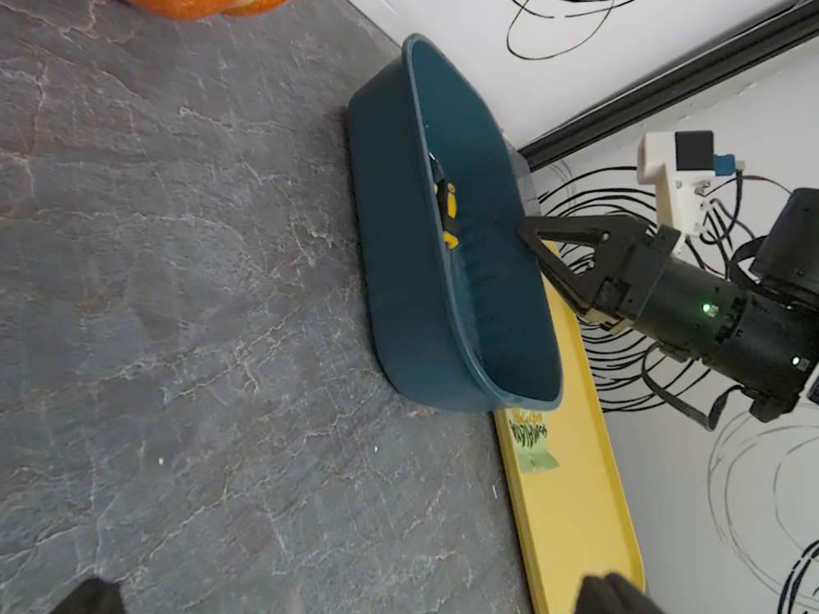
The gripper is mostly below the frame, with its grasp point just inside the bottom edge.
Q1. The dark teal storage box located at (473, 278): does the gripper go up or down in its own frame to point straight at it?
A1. Down

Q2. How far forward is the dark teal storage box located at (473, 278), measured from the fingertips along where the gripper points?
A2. Roughly 13.9 in

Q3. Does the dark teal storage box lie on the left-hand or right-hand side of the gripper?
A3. Right

